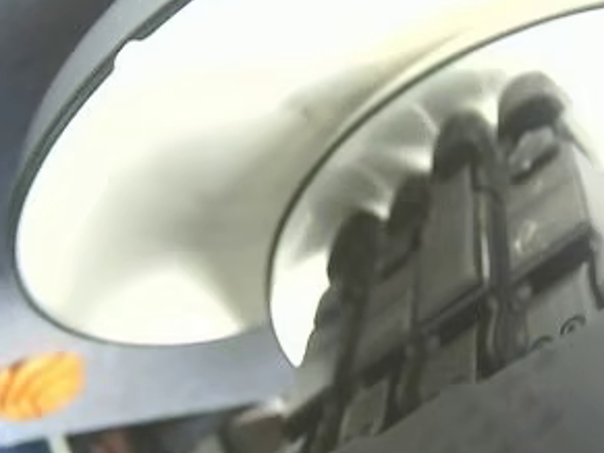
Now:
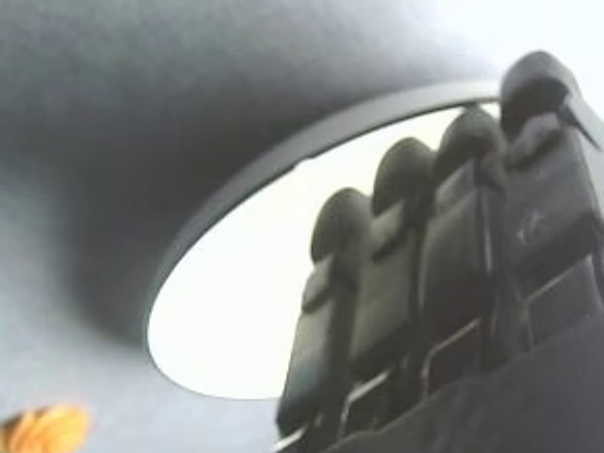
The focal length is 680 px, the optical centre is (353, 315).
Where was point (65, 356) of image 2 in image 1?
[4, 312]
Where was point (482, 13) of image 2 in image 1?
out of view
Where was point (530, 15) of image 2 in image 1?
out of view
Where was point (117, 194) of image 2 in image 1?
out of view
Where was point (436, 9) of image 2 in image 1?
out of view
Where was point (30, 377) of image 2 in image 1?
out of view
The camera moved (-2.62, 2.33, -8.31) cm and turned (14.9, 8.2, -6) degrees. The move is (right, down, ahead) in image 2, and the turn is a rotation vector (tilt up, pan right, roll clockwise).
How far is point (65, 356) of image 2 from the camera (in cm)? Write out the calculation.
In image 1: (4, 312)
Lens distortion: small
With the camera's turn undone = (4, 312) rotated by (-14.9, -8.2, 6) degrees = (-149, 454)
Parallax in x = -149 - 65 = -214 px
Pixels from centre = -149 - 353 = -502 px
Depth = (focal length * move right - pixels from centre * move ahead) / parallax = (680 * (-2.62) - (-502) * (-8.31)) / (-214) = (-1781.6 - 4171.62) / (-214) = -5953.22 / (-214) = 27.8 cm
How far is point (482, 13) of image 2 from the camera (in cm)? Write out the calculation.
In image 1: out of view, so can't triangulate
Depth: about 20.3 cm
